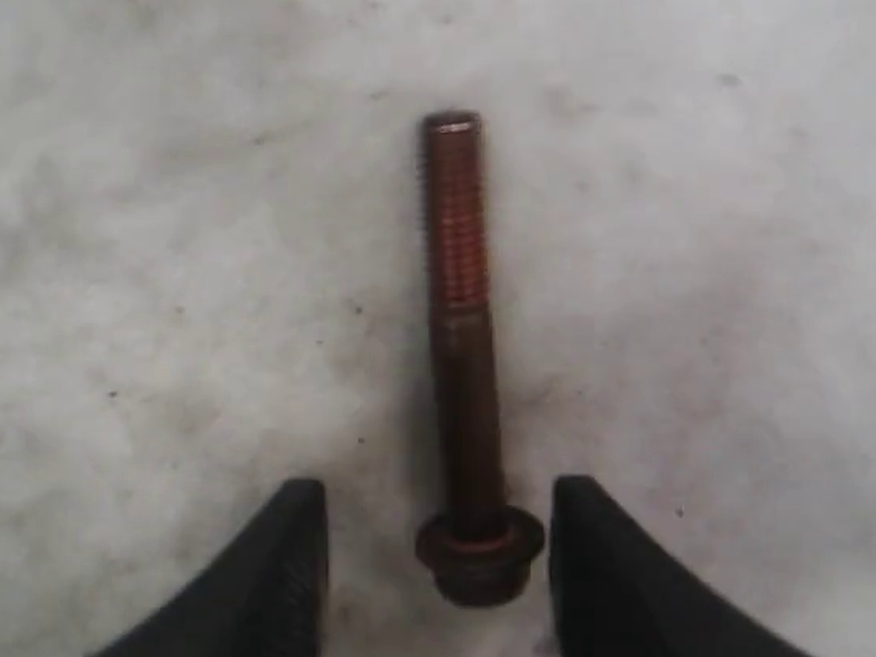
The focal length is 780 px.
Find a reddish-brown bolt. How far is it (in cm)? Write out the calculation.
Position in the image: (467, 368)
Endpoints: (480, 119), (480, 606)
Span in the image = 606 - 119 = 487 px
Actual span ≈ 7.4 cm
Depth = focal length * actual span / span in the image = 780 * 7.4 / 487 = 11.9 cm
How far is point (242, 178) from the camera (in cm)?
11.1
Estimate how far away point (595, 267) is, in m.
0.126
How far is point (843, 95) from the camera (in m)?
0.126
